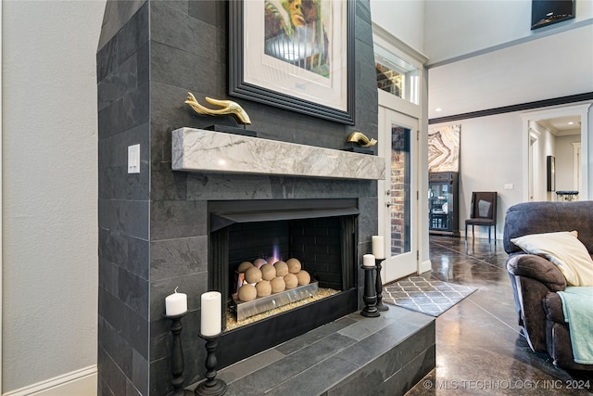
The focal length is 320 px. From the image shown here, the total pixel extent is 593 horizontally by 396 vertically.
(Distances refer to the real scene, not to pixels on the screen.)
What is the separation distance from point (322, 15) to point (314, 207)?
1.17 meters

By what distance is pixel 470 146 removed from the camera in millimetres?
7051

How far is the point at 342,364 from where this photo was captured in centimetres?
147

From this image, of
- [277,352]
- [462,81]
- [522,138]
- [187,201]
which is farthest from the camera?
[522,138]

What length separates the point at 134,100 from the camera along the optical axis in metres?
1.32

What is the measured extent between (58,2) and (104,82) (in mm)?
419

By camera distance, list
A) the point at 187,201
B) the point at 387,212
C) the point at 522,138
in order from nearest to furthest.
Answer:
the point at 187,201 → the point at 387,212 → the point at 522,138

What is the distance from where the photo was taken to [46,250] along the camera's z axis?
1499 mm

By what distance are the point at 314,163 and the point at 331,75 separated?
2.16 ft

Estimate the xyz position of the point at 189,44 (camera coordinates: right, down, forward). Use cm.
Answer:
(-45, -64, 134)

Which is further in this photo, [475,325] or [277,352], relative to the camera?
[475,325]

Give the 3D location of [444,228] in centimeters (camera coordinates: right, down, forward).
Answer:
(331, 68, 714)

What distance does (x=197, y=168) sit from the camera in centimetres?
122

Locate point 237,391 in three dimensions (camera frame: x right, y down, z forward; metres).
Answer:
(-0.23, 0.77, 1.27)

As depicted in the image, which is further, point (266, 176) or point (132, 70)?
point (266, 176)

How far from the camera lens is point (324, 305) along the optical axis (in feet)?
6.32

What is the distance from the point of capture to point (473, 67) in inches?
185

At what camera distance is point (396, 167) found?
3746 millimetres

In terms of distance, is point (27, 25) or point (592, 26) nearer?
point (27, 25)

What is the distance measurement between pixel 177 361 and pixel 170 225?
51 centimetres

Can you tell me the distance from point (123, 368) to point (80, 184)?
2.94 ft

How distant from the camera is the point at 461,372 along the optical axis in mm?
1881

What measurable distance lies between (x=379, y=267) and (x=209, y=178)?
132 centimetres
